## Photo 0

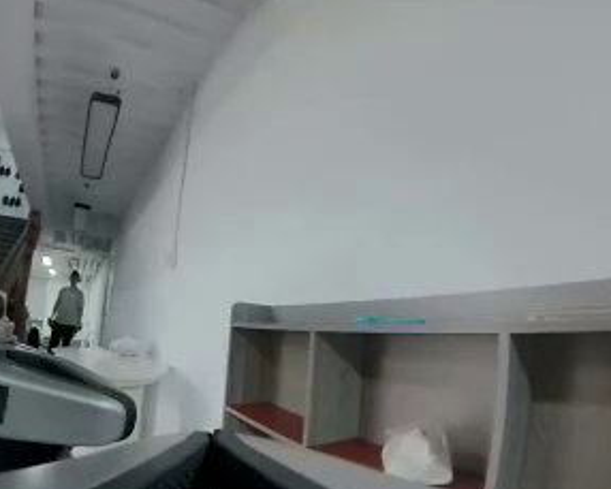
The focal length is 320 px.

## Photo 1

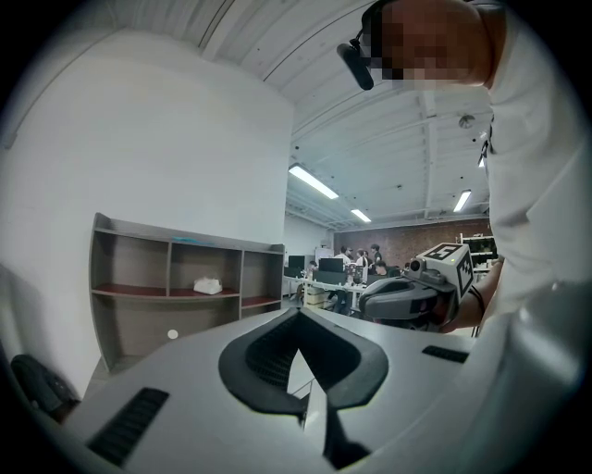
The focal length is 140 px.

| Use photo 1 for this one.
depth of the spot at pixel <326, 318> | 3.6 in |
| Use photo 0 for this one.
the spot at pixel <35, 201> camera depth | 114.4 in |
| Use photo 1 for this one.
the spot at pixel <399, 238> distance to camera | 170.4 in |
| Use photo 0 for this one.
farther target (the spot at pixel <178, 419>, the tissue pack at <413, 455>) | the spot at pixel <178, 419> |
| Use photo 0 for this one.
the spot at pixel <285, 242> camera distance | 35.5 in |
